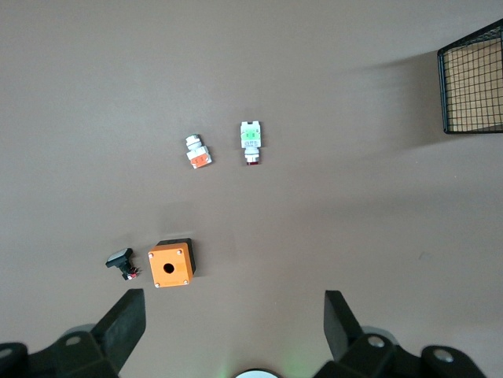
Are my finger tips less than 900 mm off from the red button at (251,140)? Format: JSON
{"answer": true}
